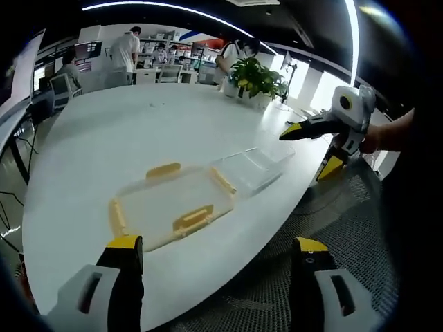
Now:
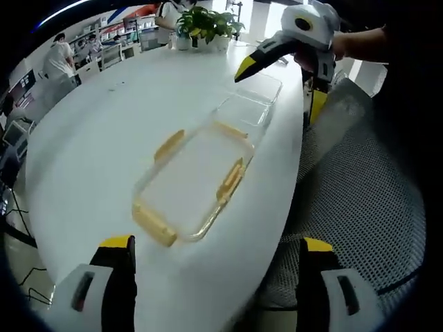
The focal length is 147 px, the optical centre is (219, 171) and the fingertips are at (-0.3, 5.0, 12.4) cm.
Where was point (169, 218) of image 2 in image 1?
[131, 223]
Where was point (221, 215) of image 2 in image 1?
[173, 243]
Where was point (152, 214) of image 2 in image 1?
[121, 213]
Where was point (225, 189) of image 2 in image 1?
[183, 224]
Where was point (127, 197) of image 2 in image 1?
[110, 192]
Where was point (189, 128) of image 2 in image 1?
[188, 166]
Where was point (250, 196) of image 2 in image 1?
[207, 241]
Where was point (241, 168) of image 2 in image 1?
[209, 214]
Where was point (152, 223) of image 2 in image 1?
[117, 219]
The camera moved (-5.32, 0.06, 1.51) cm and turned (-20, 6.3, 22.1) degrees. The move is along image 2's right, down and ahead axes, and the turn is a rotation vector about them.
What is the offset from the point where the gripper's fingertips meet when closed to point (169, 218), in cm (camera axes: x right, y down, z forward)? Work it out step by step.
Same point in image 1: (131, 223)
Lens distortion: too large to triangulate
Depth by eye ~ 16.0 cm
Right of the camera ~ -5.9 cm
Down from the camera ~ 5.5 cm
From the fingertips = (right, down, depth) - fingertips = (-5.9, 5.5, 16.0) - (-0.3, 5.0, 12.4) = (-5.6, 0.5, 3.6) cm
Would closing now pinch that exact spot? no
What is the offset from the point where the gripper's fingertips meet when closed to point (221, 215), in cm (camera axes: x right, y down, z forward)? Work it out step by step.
Same point in image 1: (173, 243)
Lens distortion: noticeable, but triangulation still works here
Corrected for the turn = (173, 243) rotated by (20, -6.3, -22.1) degrees = (180, 202)
Parallax in x = 180 - 221 = -41 px
Pixels from centre = 180 - 219 = -39 px
Depth = (focal length * move right - pixels from centre * move ahead) / parallax = (147 * (-5.32) - (-39) * 1.51) / (-41) = (-782.04 - (-58.89)) / (-41) = -723.15 / (-41) = 17.6 cm
Right of the camera ~ 0.2 cm
Down from the camera ~ 5.5 cm
From the fingertips = (right, down, depth) - fingertips = (0.2, 5.5, 17.6) - (-0.3, 5.0, 12.4) = (0.5, 0.5, 5.2) cm
Would closing now pinch that exact spot? no
